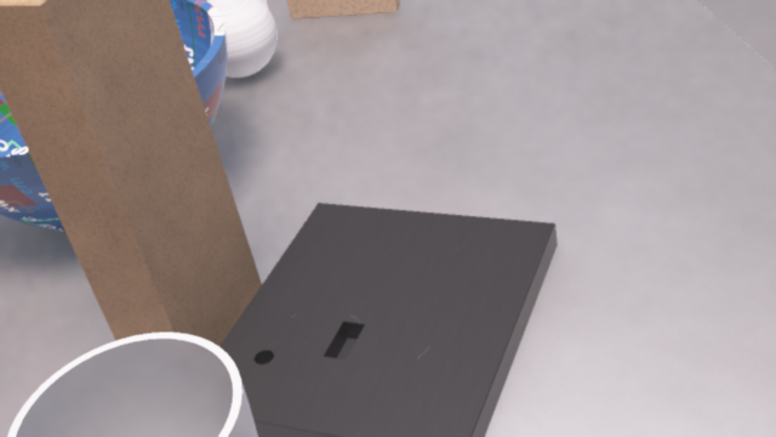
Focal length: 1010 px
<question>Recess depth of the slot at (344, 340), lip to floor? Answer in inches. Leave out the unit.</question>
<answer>0.3</answer>
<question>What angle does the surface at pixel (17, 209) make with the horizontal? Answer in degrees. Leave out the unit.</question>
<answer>59</answer>
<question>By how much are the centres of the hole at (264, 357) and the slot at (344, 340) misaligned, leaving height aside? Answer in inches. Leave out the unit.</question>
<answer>1.2</answer>
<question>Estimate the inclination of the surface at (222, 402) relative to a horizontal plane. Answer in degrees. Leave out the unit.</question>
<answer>86</answer>
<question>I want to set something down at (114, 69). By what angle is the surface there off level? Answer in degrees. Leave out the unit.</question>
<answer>90</answer>
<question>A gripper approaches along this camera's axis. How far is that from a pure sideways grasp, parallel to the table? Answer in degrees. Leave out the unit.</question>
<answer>36</answer>
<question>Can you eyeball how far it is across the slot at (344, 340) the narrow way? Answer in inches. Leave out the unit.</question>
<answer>0.4</answer>
